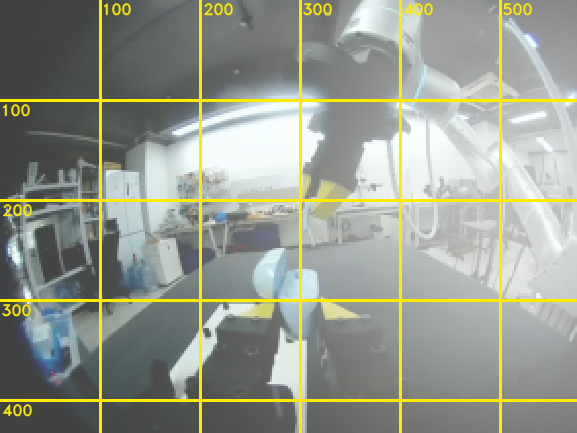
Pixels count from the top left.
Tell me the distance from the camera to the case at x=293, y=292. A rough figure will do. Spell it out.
Eleven centimetres.
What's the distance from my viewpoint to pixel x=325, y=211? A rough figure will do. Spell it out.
Seventeen centimetres.
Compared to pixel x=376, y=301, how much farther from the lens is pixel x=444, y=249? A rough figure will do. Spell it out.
Two hundred sixteen centimetres.
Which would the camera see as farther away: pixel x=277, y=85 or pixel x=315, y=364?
Pixel x=277, y=85.
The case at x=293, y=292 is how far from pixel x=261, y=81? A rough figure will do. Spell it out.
Three hundred thirty-seven centimetres.
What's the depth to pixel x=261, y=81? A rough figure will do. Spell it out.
Two hundred thirty-eight centimetres.
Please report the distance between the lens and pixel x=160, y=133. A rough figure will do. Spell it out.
Two hundred fifty-eight centimetres.
